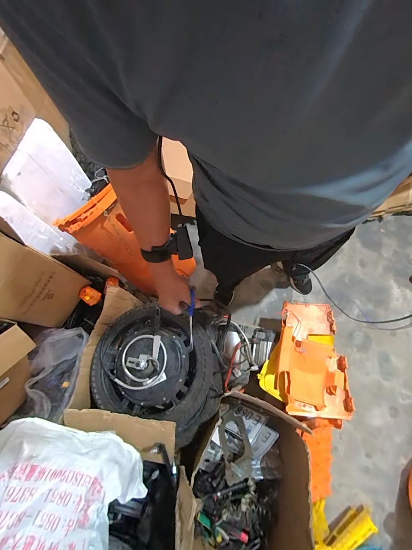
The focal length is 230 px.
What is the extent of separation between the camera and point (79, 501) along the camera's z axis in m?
0.44

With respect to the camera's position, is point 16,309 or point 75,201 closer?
point 16,309

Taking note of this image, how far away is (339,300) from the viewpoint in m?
1.26

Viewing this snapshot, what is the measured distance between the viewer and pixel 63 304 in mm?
750

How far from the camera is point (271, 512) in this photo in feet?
2.60

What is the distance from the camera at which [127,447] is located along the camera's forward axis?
59.4cm

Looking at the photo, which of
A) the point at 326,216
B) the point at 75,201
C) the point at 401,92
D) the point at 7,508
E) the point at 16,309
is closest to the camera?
the point at 401,92

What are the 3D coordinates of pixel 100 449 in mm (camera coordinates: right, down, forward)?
(-243, 401, 537)

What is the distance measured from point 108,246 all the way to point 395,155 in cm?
81.5

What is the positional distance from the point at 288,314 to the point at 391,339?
61.3 centimetres

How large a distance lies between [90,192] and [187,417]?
93.7 centimetres

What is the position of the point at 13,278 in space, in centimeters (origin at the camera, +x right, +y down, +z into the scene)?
(-47.8, 0.9, 58.2)

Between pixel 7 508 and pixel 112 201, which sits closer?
pixel 7 508

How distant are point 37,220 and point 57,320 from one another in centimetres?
35.4

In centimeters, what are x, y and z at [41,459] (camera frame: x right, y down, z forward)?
(-32.9, 36.9, 46.9)

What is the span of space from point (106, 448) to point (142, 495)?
0.18 m

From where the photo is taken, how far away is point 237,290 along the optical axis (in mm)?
1247

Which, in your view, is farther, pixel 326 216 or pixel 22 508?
pixel 22 508

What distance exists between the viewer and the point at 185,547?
1.717ft

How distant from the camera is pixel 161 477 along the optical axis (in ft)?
2.29

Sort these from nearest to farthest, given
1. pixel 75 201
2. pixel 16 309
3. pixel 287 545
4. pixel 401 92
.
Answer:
pixel 401 92, pixel 16 309, pixel 287 545, pixel 75 201

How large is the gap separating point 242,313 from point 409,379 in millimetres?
859

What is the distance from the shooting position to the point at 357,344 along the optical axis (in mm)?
1180
